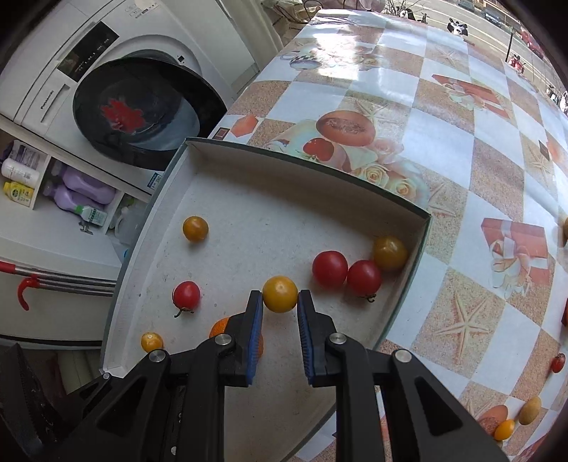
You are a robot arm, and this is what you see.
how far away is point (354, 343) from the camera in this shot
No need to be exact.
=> about 0.07 m
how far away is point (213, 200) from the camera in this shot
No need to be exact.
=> about 0.19 m
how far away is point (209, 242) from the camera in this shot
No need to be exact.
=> about 0.18 m
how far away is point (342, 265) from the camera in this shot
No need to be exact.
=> about 0.12 m
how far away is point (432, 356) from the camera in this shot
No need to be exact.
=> about 0.11 m
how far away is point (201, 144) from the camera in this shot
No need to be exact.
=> about 0.18 m
